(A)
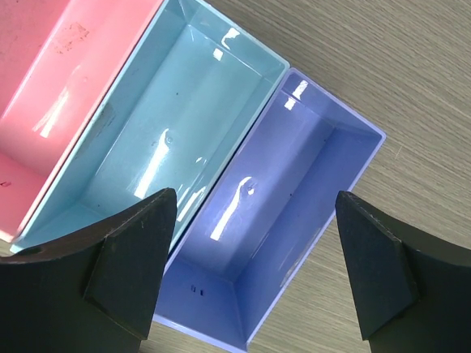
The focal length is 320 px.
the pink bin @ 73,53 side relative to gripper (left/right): left
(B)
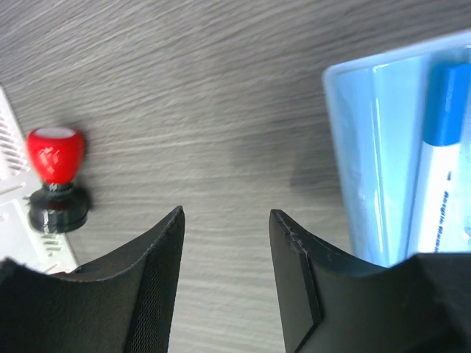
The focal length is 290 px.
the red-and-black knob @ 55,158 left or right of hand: left
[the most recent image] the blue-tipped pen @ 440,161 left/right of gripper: right
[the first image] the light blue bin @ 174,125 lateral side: left
